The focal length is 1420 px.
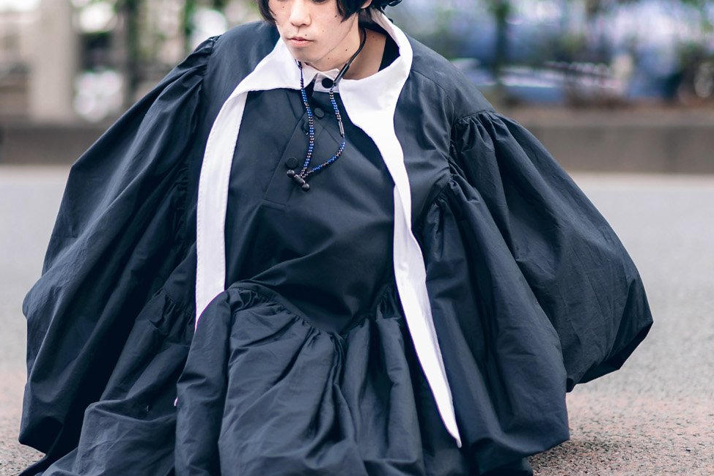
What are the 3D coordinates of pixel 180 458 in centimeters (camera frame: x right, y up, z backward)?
(-37, -46, -297)

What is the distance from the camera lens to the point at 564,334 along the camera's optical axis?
3.20 m

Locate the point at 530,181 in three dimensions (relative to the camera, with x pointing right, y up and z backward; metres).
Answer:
(0.39, 0.13, -3.21)

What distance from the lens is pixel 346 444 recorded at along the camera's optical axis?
2.91 meters

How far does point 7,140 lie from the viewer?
1154 centimetres

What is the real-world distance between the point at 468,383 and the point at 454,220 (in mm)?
368

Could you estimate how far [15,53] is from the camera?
12.4m

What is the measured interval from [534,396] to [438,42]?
8.11 meters

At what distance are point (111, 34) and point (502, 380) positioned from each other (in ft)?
30.8

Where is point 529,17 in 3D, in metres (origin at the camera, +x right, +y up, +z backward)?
(1.31, 1.67, -10.76)

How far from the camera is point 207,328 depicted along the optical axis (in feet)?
10.1

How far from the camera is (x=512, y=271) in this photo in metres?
3.10

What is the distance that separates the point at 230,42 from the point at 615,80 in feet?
25.5

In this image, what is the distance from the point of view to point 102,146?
3329 mm

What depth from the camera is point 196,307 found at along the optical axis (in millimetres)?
3150

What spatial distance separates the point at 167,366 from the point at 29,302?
1.25 ft

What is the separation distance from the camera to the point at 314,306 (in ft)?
10.3

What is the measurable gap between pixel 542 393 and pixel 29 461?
1.30m
